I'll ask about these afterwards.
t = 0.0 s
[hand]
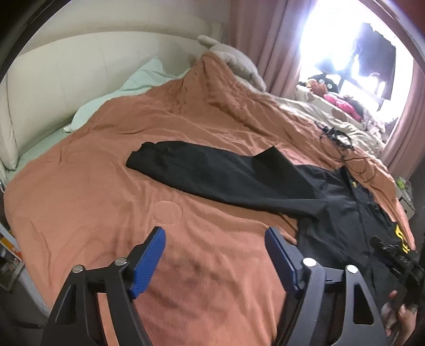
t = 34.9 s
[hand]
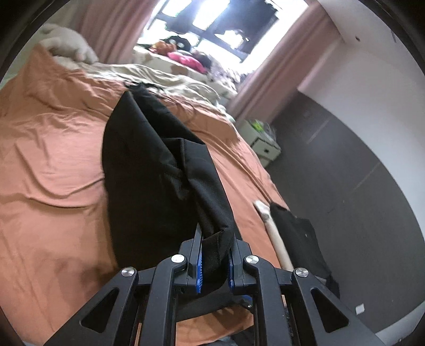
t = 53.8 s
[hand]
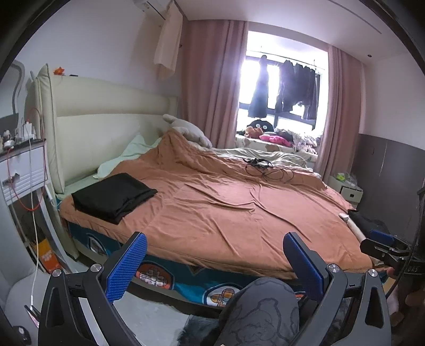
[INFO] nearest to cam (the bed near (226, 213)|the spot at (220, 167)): The bed near (226, 213).
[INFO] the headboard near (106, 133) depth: 37.8 inches.
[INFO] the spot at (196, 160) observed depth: 50.0 inches.
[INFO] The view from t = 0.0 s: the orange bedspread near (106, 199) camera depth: 10.4 inches.
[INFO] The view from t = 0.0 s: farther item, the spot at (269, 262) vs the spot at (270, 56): The spot at (270, 56).
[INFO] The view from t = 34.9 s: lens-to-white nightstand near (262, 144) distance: 64.5 inches.
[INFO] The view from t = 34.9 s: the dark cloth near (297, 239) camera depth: 20.5 inches.
